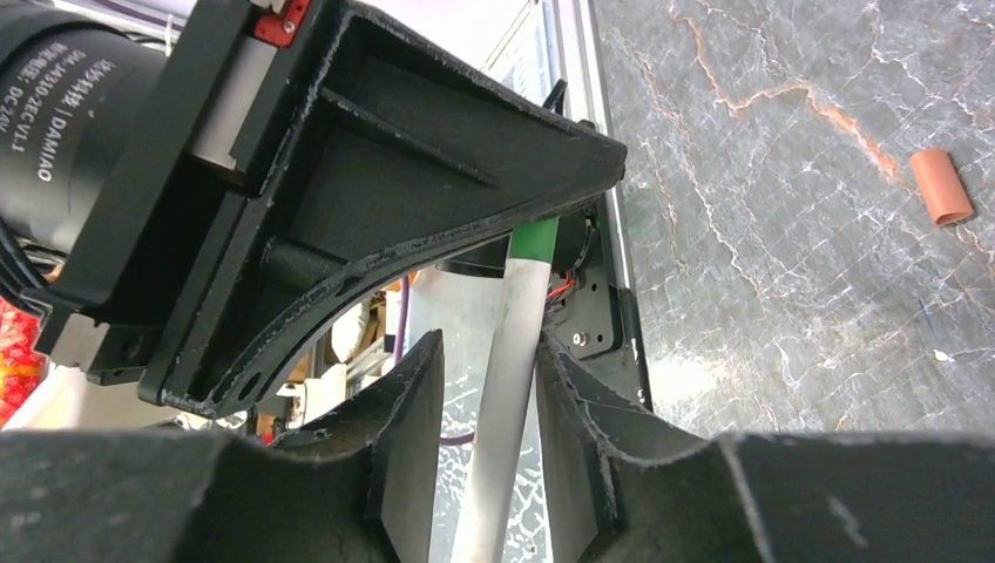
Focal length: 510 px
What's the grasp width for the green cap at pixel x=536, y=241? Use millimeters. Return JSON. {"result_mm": 12}
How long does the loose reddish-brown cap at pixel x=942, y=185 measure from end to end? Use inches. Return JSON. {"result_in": 1.3}
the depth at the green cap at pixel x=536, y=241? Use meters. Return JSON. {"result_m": 0.139}
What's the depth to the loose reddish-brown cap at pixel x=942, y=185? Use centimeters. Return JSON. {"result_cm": 20.2}
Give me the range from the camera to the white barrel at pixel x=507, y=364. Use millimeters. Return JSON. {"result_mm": 129}
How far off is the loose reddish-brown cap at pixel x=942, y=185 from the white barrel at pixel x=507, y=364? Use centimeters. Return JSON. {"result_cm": 20.1}
